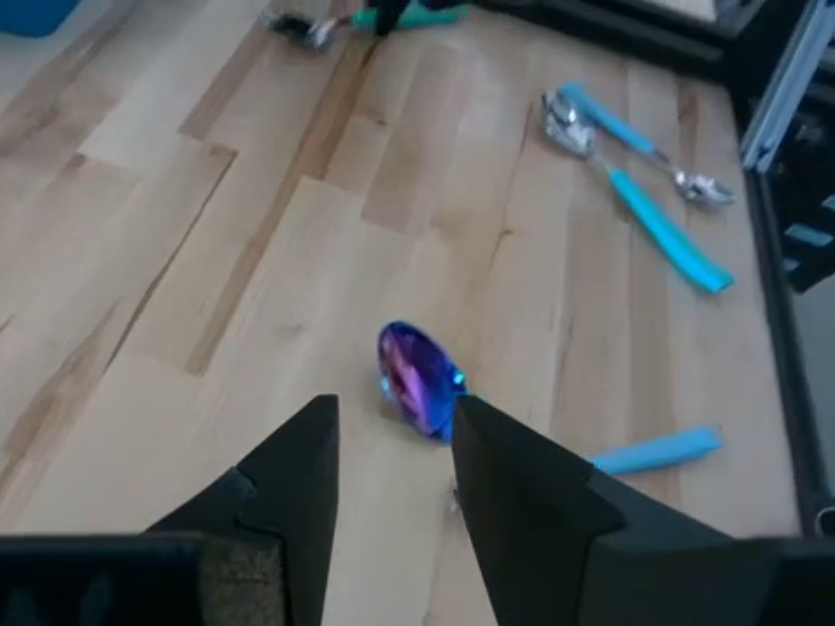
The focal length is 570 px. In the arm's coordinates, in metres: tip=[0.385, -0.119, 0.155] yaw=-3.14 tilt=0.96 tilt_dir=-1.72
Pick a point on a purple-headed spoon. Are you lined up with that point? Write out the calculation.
Purple-headed spoon: at (419, 375)
Where the gripper would land if lowered vertically: (290, 572)
Offset right in the image: about 0.054 m
Offset up in the image: about 0.087 m
Image right, in the arm's axes = (cos(yaw), sin(yaw)) = (cos(-3.14), sin(-3.14)) = (-1.000, -0.002)
Image up, in the arm's axes = (-sin(yaw), cos(yaw)) = (0.002, -1.000)
Move = offset right * image right + offset up * image up = 0.054 * (-1.000, -0.002) + 0.087 * (0.002, -1.000) = (-0.054, -0.087) m
New position = tip + move = (0.385, -0.119) + (-0.054, -0.087) = (0.331, -0.206) m
Length of the move = sqrt((-0.054)^2 + (-0.087)^2) = 0.102 m
Lined up (within 0.02 m)? 0.102 >= 0.02, so no
